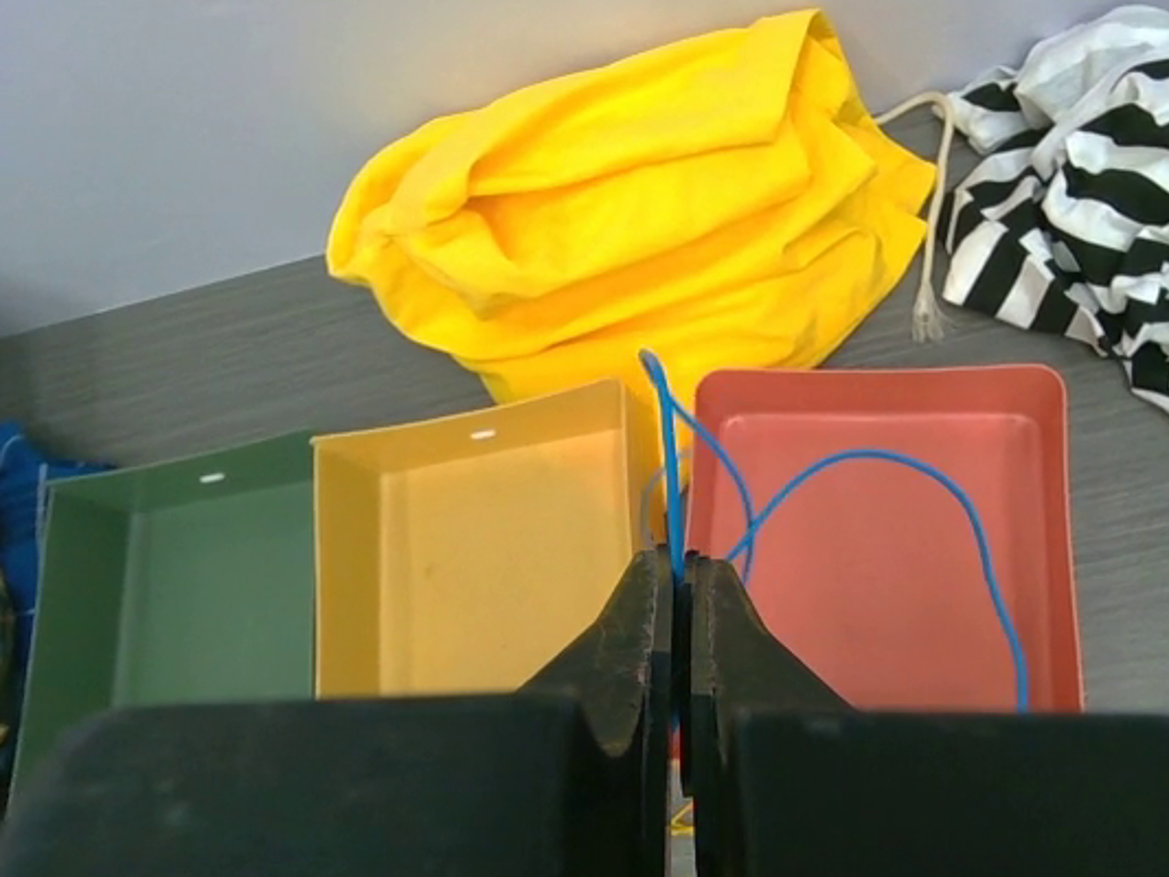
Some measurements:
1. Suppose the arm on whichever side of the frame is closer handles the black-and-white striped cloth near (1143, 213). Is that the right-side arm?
yes
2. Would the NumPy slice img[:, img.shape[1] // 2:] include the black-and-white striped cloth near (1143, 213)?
yes
